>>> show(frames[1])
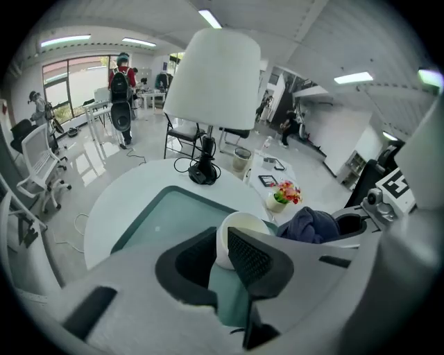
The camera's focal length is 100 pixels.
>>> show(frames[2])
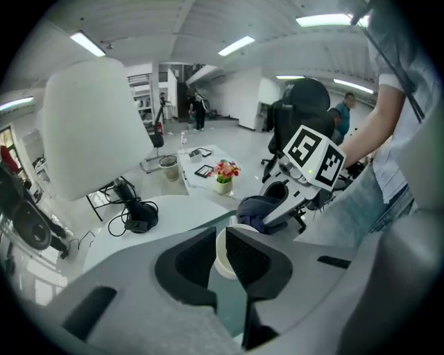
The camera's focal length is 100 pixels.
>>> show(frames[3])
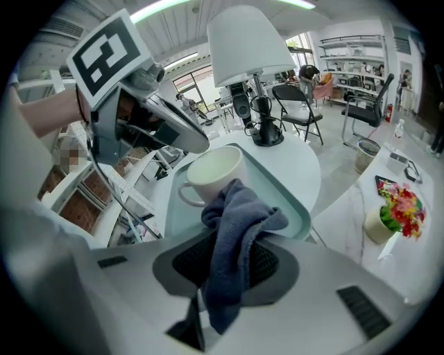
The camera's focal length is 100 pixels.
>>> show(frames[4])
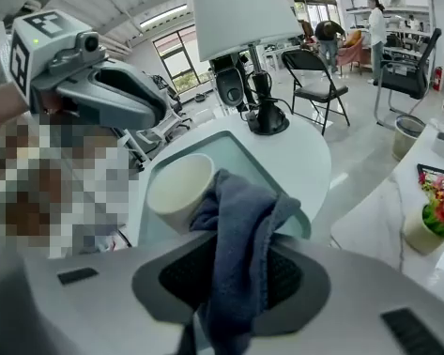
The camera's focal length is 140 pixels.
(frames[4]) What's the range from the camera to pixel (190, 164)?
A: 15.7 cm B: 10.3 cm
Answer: A
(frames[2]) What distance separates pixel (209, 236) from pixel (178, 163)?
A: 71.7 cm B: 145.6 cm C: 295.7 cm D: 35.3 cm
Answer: B
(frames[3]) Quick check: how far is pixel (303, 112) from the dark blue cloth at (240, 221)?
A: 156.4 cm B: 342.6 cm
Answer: A
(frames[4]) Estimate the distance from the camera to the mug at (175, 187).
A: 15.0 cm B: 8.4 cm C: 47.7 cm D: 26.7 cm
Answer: A
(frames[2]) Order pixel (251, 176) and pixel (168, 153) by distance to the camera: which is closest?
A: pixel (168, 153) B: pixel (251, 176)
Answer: B
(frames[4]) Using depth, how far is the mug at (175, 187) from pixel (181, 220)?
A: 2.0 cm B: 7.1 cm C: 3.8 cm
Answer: C
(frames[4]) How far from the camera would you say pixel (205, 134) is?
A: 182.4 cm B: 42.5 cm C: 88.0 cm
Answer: B
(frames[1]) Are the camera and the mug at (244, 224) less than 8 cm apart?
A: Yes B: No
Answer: B
